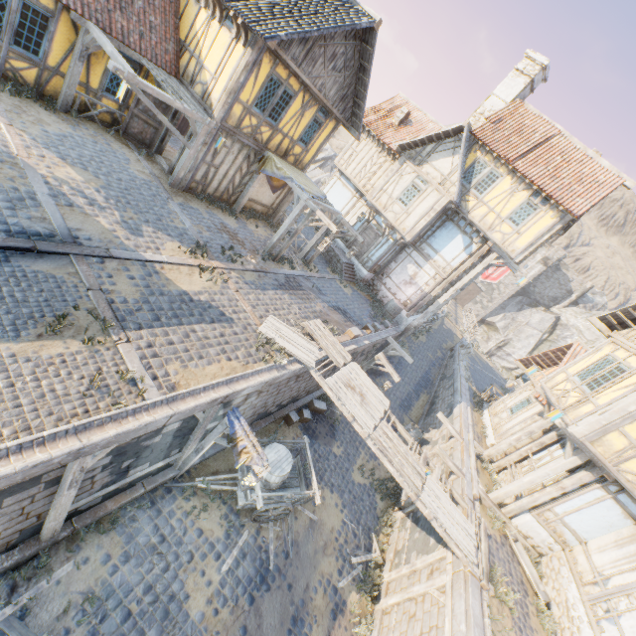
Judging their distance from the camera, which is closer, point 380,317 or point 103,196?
point 103,196

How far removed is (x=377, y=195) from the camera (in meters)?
19.4

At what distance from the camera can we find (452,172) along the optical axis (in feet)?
56.5

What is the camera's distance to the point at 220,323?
867 cm

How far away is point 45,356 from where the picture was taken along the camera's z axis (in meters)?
5.21

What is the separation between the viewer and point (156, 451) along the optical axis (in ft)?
23.0

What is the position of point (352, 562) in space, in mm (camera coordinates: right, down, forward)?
(1077, 7697, 9992)

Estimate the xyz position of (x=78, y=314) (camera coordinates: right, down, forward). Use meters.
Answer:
(-4.61, -0.07, 6.11)

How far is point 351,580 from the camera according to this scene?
9773 mm

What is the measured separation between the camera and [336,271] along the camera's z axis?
18.8m

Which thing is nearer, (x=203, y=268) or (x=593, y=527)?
(x=203, y=268)

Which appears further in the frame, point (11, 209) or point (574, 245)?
point (574, 245)

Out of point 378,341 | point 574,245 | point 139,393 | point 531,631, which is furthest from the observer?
point 574,245

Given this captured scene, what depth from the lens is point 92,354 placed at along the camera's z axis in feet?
18.9

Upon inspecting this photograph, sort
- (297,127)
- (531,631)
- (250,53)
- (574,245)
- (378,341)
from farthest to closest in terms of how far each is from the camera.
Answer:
1. (574,245)
2. (378,341)
3. (297,127)
4. (250,53)
5. (531,631)

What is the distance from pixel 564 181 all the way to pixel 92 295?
19954 mm

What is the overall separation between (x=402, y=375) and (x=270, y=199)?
563 inches

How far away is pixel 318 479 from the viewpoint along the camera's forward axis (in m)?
11.6

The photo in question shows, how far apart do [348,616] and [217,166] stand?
1577 centimetres

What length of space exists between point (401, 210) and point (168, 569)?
60.5 feet

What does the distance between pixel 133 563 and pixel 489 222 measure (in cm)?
1929

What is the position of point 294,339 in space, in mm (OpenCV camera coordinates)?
(-756, 691, 10289)

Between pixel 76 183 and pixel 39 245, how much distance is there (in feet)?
10.7
